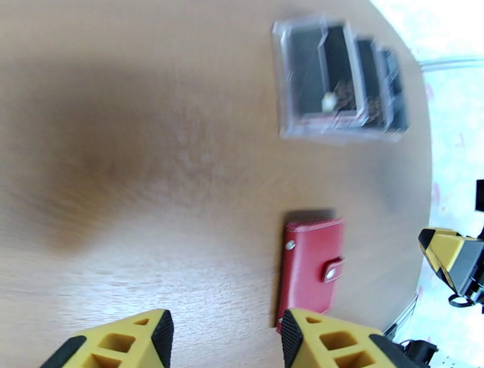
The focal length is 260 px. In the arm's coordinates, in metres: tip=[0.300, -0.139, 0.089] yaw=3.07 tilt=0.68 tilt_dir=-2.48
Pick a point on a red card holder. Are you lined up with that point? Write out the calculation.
Red card holder: pixel (311, 269)
Going straight down, the gripper lands at: (170, 260)
Gap right in the image ≈ 0.126 m
Gap up in the image ≈ -0.028 m
Image right, in the arm's axes = (cos(yaw), sin(yaw)) = (cos(3.07), sin(3.07)) = (-0.997, 0.072)
Image up, in the arm's axes = (-sin(yaw), cos(yaw)) = (-0.072, -0.997)
Move = gap right × image right + gap up × image up = 0.126 × (-0.997, 0.072) + (-0.028) × (-0.072, -0.997) = (-0.124, 0.037) m
Goal = tip + move = (0.300, -0.139) + (-0.124, 0.037) = (0.176, -0.102) m
Distance to move = √((-0.124)² + 0.037²) = 0.129 m
Lined up (within 0.02 m)? 0.129 ≥ 0.02, so no
